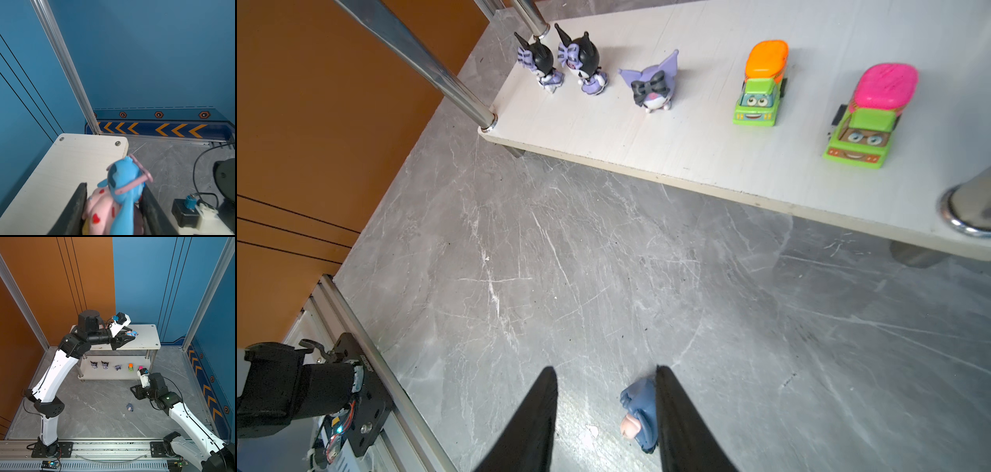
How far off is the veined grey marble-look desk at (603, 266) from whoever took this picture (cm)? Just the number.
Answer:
30
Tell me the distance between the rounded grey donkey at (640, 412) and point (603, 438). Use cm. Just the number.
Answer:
6
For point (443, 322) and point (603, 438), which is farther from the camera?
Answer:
point (443, 322)
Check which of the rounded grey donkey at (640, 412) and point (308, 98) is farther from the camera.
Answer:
point (308, 98)
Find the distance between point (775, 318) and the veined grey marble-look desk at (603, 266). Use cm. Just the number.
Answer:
17
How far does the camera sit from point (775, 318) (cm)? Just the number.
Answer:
22
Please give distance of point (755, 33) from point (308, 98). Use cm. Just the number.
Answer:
74
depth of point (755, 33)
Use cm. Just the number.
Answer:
24
